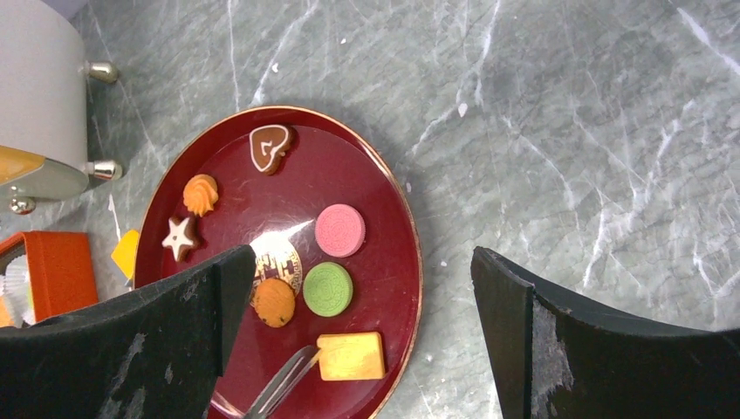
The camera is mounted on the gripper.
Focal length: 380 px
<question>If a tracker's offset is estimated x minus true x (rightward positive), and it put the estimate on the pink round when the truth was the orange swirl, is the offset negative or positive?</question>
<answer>positive</answer>
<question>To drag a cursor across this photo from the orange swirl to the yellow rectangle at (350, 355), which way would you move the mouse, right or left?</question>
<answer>right</answer>
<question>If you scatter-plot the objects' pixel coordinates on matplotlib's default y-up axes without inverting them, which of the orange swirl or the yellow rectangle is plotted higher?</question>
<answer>the yellow rectangle</answer>
